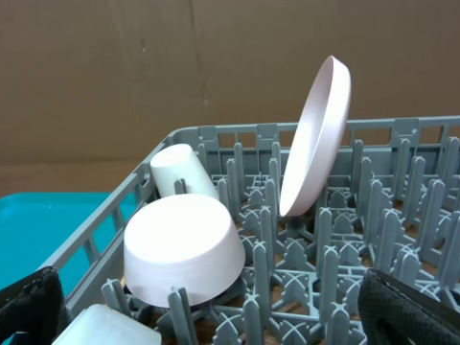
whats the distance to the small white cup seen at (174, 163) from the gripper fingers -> Around 28.3cm.
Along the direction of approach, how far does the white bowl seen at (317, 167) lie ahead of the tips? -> Around 16.7cm.
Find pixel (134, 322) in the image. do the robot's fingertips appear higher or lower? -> Higher.
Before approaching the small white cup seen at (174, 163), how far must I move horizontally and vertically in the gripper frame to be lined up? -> Left by 4.3cm; down by 7.5cm.
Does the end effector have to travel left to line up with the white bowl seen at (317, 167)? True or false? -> False.
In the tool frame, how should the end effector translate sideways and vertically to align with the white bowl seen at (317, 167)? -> Right by 9.0cm; down by 3.4cm.
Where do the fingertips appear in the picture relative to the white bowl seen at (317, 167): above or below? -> Below.
